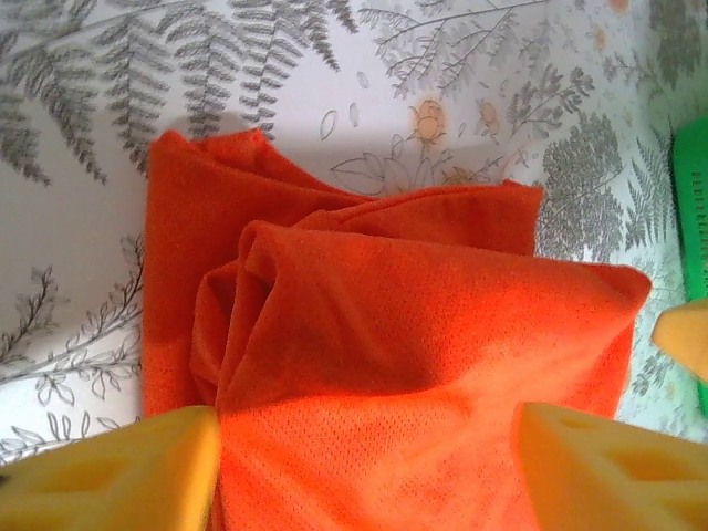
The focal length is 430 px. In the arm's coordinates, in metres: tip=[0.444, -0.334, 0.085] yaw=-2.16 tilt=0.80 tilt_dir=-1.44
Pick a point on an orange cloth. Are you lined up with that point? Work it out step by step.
Orange cloth: pixel (365, 340)
Spot straight below the gripper: (355, 419)
Error right in the image ≈ 0.004 m
Error up in the image ≈ 0.018 m
Image right, in the arm's axes = (cos(yaw), sin(yaw)) = (cos(-2.16), sin(-2.16)) = (-0.556, -0.831)
Image up, in the arm's axes = (-sin(yaw), cos(yaw)) = (0.831, -0.556)
Move = error right * image right + error up * image up = 0.004 * (-0.556, -0.831) + 0.018 * (0.831, -0.556) = (0.013, -0.013) m
Target = tip + move = (0.444, -0.334) + (0.013, -0.013) = (0.457, -0.347) m
Distance to move = sqrt(0.013^2 + (-0.013)^2) = 0.018 m
Lined up (within 0.02 m)? 0.018 < 0.02, so yes
